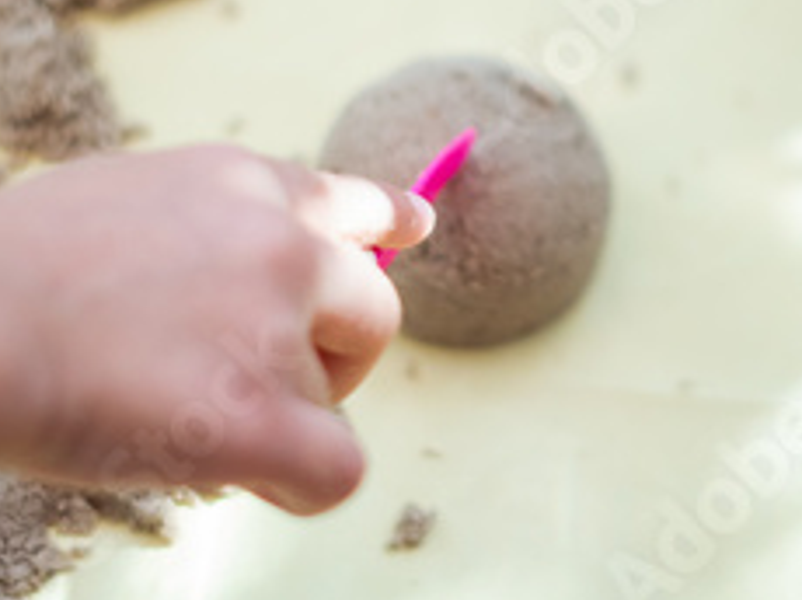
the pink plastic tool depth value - 48 centimeters.
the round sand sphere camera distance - 48 centimeters.
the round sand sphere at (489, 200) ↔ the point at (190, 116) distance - 8 centimeters.
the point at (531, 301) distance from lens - 50 centimeters.
